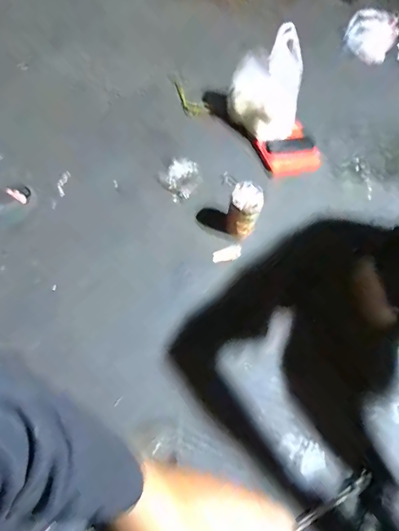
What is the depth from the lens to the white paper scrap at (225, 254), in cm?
93.9
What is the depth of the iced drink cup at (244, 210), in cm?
91.9
